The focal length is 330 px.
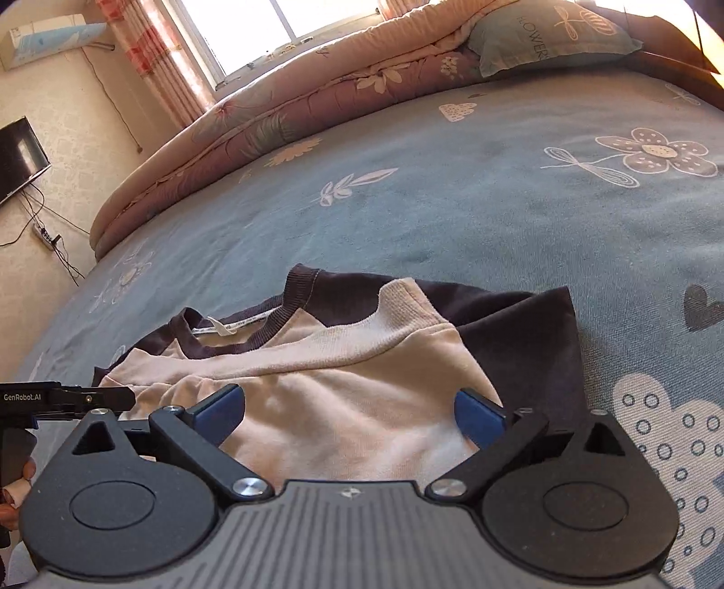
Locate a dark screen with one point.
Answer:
[17, 158]

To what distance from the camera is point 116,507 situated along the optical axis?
0.137ft

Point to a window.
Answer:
[271,27]

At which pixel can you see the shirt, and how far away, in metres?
[362, 362], 0.181 metres

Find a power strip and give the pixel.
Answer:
[45,233]

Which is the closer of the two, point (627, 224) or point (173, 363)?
point (627, 224)

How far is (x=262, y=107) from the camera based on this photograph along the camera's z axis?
2.593 ft

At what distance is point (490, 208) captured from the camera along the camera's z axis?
265 millimetres

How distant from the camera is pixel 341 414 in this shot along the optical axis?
0.517 feet

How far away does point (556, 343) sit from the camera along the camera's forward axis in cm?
14.9

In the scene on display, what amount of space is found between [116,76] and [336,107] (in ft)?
8.234

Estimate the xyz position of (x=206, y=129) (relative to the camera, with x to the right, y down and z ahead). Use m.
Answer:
(-0.435, -0.546, 0.843)

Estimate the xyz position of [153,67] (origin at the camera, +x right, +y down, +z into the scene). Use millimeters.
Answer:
(-1516, -1876, 1741)

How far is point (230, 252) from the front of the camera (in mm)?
445

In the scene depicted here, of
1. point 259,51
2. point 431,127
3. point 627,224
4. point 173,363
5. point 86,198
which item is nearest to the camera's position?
point 627,224

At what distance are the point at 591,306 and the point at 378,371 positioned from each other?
0.435 ft

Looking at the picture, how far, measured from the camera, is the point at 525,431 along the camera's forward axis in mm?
75

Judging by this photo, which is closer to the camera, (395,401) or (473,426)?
(473,426)

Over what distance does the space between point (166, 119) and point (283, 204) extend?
2552 millimetres

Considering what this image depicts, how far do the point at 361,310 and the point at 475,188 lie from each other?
17.8 centimetres

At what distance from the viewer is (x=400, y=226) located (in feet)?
0.995
